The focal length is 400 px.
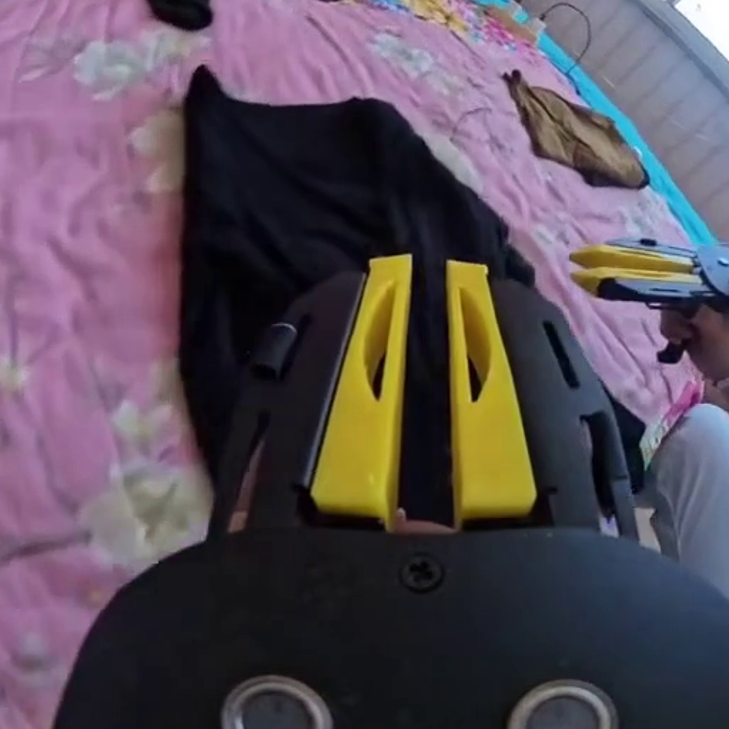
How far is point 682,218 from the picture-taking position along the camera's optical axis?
0.79 meters

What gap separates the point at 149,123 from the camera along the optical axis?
1.016 feet

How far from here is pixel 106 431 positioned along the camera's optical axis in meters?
0.23

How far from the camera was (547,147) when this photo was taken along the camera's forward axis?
0.58 metres

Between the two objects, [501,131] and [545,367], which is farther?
[501,131]

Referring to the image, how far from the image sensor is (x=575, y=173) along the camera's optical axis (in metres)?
0.62

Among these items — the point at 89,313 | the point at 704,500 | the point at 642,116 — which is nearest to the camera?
the point at 89,313

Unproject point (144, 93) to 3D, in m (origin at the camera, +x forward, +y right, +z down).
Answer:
(0.315, -0.238, -0.250)

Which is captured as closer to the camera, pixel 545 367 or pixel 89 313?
pixel 545 367

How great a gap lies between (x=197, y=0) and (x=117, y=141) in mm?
258

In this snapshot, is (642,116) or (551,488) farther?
(642,116)

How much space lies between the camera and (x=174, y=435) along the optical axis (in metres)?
0.25

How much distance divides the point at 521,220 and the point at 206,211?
392mm

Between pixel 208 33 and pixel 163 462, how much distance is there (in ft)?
1.57

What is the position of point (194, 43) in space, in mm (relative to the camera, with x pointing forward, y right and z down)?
(354, -224, -355)

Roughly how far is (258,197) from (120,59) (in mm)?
251

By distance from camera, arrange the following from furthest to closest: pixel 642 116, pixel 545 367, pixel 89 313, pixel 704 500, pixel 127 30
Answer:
pixel 642 116 > pixel 704 500 > pixel 127 30 > pixel 89 313 > pixel 545 367

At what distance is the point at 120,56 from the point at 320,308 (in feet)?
1.48

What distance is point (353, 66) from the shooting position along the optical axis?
1.477 ft

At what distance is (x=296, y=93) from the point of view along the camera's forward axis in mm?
396

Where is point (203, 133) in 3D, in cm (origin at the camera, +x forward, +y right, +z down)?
(31.8, -15.9, -20.1)

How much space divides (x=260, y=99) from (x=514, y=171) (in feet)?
1.25

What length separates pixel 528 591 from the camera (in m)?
0.05
